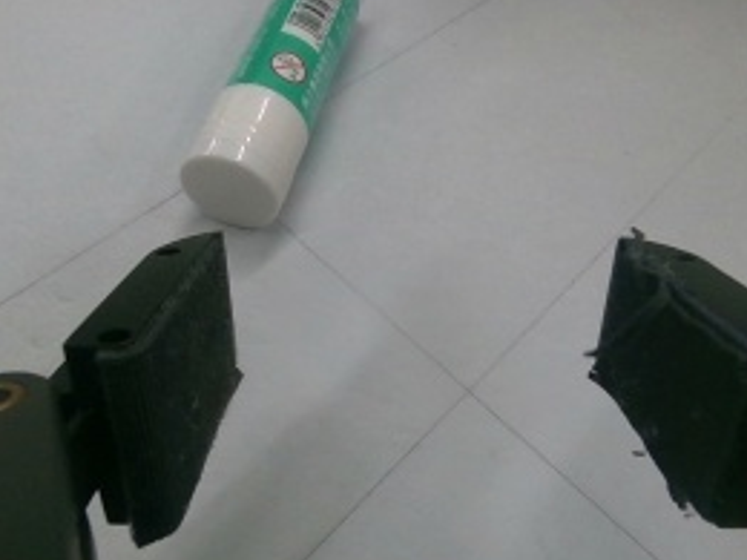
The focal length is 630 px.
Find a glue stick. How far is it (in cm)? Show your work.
Position in the image: (239, 168)
Endpoints: (228, 83), (313, 118)
Apparent span = √((313 − 228)² + (118 − 83)²) = 92 px
True span ≈ 2.3 cm
Distance = focal length × true span / apparent span = 630 × 2.3 / 92 = 15.8 cm
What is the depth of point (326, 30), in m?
0.171
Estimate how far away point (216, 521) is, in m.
0.131
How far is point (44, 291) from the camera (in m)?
0.150
